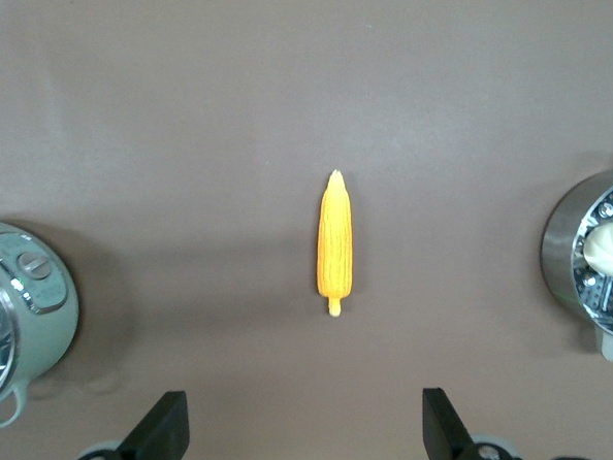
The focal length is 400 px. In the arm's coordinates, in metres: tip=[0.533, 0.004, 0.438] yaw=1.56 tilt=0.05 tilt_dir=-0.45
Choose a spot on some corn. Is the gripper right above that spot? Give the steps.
Corn: pixel (333, 255)
Where the gripper would land: (327, 247)
Error right in the picture ≈ 0.008 m
Error up in the picture ≈ -0.011 m
Picture right, in the arm's axes = (cos(yaw), sin(yaw)) = (cos(1.56), sin(1.56)) = (0.011, 1.000)
Picture up, in the arm's axes = (-sin(yaw), cos(yaw)) = (-1.000, 0.011)
Move = error right · picture right + error up · picture up = 0.008 · (0.011, 1.000) + (-0.011) · (-1.000, 0.011) = (0.011, 0.008) m
New position = tip + move = (0.533, 0.004) + (0.011, 0.008) = (0.544, 0.012) m
Distance to move = √(0.011² + 0.008²) = 0.014 m
Lined up (within 0.02 m)? 0.014 < 0.02, so yes
